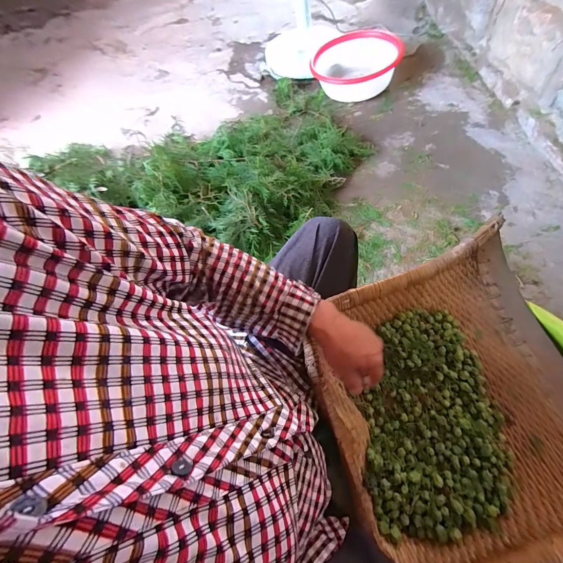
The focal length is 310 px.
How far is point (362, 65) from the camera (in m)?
1.195
